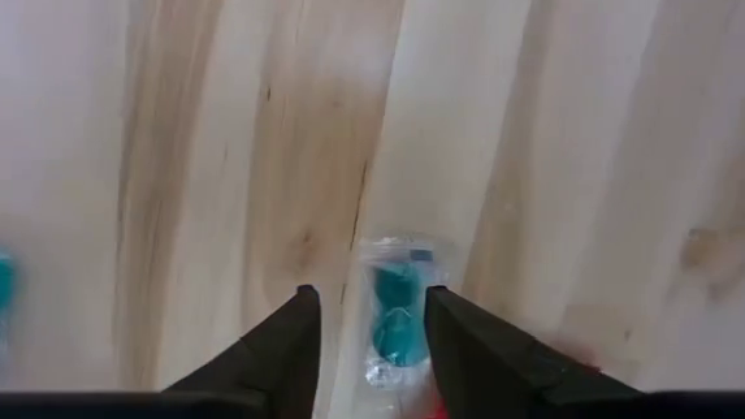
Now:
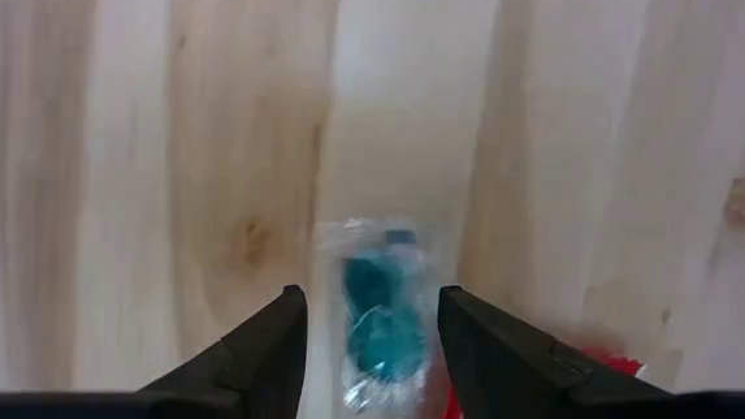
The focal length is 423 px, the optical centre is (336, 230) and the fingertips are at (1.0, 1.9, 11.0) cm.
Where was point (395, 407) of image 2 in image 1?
[406, 386]
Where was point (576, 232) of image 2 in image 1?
[561, 260]
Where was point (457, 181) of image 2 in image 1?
[470, 213]
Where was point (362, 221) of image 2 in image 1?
[393, 240]
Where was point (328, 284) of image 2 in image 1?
[362, 287]
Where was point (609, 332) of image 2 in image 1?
[582, 342]
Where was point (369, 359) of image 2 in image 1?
[389, 347]
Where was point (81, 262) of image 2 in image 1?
[174, 257]
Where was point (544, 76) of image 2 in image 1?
[548, 117]
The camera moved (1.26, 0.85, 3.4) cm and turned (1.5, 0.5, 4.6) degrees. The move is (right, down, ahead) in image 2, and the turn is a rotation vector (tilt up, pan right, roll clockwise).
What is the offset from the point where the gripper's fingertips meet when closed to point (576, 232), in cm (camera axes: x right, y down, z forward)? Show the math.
Match in image 1: (561, 260)
Lens distortion: small
Corrected for the turn = (561, 260) rotated by (-1.5, -0.5, -4.6) degrees = (559, 253)
Disparity in y = 253 − 232 = 21 px
Pixels from centre = 253 − 230 = 23 px
Depth = (focal length × move down − pixels from centre × move ahead) / disparity = (423 × 0.85 − 23 × 3.4) / 21 = (359.55 − 78.2) / 21 = 281.35 / 21 = 13.4 cm
Right of the camera = (x − centre x) × depth / focal length = (576 − 336) × 13.4 / 423 = 7.6 cm
Down from the camera = (y − centre y) × depth / focal length = (232 − 230) × 13.4 / 423 = 0.1 cm
Offset = (right, down, depth) − fingertips = (7.6, 0.1, 13.4) − (1.0, 1.9, 11.0) = (6.6, -1.8, 2.4) cm
Between the fingers? no
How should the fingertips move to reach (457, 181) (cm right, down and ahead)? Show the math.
Match in image 1: (470, 213)
Lens distortion: small
Corrected for the turn = (470, 213) rotated by (-1.5, -0.5, -4.6) degrees = (464, 214)
Disparity in y = 214 − 181 = 33 px
Pixels from centre = 214 − 230 = -16 px
Depth = (focal length × move down − pixels from centre × move ahead) / disparity = (423 × 0.85 − (-16) × 3.4) / 33 = (359.55 − (-54.4)) / 33 = 413.95 / 33 = 12.5 cm
Right of the camera = (x − centre x) × depth / focal length = (457 − 336) × 12.5 / 423 = 3.6 cm
Down from the camera = (y − centre y) × depth / focal length = (181 − 230) × 12.5 / 423 = -1.4 cm
Offset = (right, down, depth) − fingertips = (3.6, -1.4, 12.5) − (1.0, 1.9, 11.0) = (2.6, -3.3, 1.5) cm
Between the fingers? no
